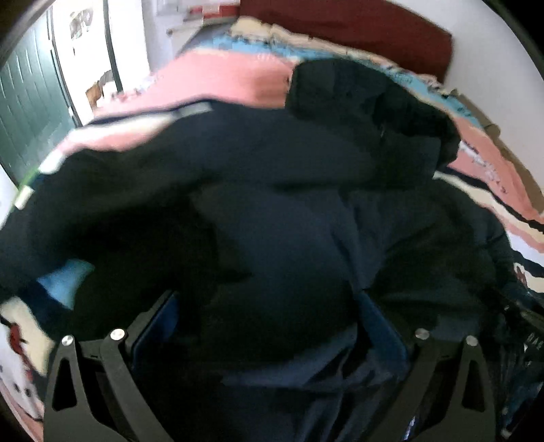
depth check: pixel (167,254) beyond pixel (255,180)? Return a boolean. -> false
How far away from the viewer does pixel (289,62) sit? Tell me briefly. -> In camera coordinates, pixel (289,62) has a depth of 0.524 m.
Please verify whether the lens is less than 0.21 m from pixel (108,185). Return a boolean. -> true
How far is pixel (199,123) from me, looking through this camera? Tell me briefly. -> The range from the camera to pixel (199,123) is 0.197 m.
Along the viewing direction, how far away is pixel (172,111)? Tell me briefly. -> The distance between the lens and pixel (172,111) is 0.289 m.
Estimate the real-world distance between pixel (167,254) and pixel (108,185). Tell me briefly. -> Pixel (167,254) and pixel (108,185) are 0.084 m apart.
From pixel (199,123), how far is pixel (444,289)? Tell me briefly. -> The distance from pixel (199,123) to pixel (444,289) is 0.271 m.
